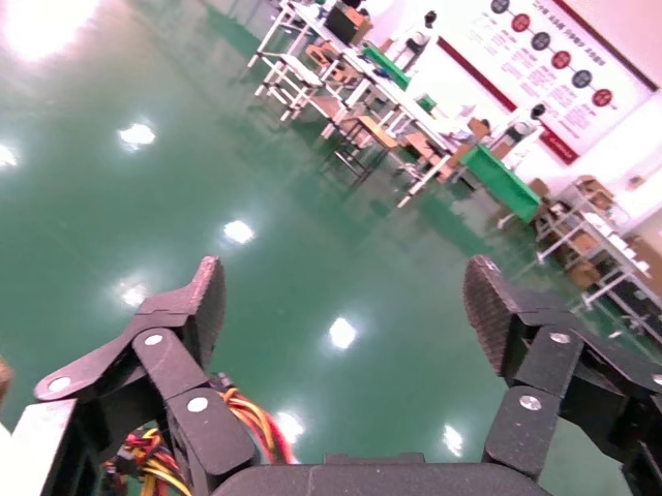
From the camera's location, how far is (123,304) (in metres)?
1.65

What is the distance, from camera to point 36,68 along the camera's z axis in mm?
2158

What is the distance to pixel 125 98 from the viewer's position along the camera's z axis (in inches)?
98.05

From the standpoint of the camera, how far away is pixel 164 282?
72.52 inches

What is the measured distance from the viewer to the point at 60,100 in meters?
2.12

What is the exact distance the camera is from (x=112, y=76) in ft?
8.32
